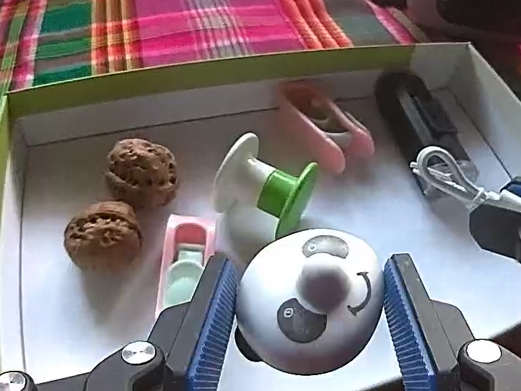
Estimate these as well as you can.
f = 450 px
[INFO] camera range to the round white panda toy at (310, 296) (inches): 4.1
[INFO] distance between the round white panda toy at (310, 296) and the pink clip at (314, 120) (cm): 11.0
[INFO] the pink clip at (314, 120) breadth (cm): 2.6
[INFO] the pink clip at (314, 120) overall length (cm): 4.8
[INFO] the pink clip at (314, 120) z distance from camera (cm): 20.3
